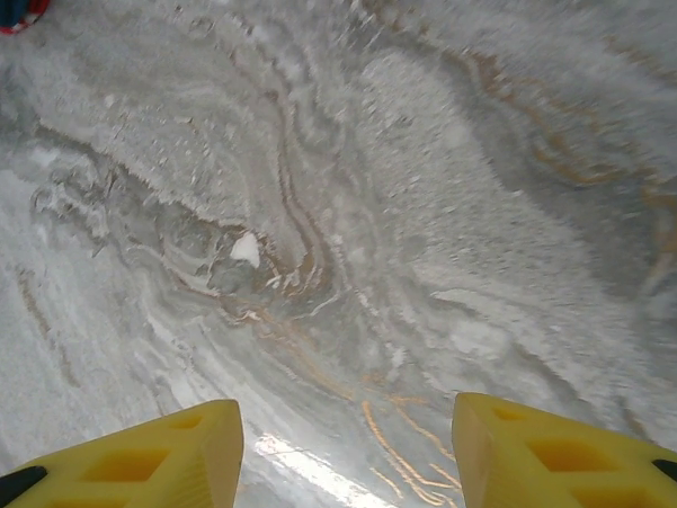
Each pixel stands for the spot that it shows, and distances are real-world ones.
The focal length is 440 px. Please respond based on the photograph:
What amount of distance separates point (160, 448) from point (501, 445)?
0.180 feet

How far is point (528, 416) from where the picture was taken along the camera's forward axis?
78mm

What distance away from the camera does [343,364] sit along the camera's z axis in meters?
0.213

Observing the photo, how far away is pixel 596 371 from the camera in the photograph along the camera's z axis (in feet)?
0.545

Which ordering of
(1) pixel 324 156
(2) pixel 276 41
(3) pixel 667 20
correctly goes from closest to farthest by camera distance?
(3) pixel 667 20, (1) pixel 324 156, (2) pixel 276 41

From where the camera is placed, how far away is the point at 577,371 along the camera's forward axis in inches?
6.65

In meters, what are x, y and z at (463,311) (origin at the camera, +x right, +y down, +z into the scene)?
(0.054, 0.025, 0.191)

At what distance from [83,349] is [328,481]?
0.197 meters

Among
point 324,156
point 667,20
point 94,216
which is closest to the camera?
point 667,20

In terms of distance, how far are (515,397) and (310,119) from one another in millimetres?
170

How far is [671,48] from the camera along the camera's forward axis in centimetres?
16.8

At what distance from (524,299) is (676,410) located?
63 millimetres

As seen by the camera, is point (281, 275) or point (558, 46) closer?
point (558, 46)

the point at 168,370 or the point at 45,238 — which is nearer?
the point at 168,370

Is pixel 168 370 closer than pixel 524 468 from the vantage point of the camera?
No

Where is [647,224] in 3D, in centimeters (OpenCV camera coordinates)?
(11.7, -1.1, 16.5)

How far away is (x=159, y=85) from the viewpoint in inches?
11.84

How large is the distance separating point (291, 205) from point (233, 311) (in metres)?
0.067

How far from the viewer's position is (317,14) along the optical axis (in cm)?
24.8

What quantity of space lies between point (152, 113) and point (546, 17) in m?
0.245

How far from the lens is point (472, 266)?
0.192 m

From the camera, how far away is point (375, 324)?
20.8cm

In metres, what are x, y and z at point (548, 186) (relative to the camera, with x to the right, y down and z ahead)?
(0.088, -0.028, 0.182)
